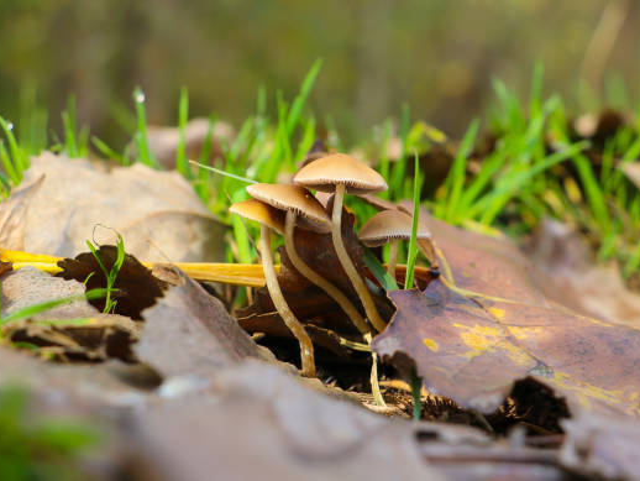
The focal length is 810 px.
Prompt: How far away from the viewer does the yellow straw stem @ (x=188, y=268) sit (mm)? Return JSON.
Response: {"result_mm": 176}

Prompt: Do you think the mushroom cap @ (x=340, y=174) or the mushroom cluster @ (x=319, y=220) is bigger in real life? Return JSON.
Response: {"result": "mushroom cluster"}

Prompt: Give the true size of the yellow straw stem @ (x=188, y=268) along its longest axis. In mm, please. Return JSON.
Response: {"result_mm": 60}

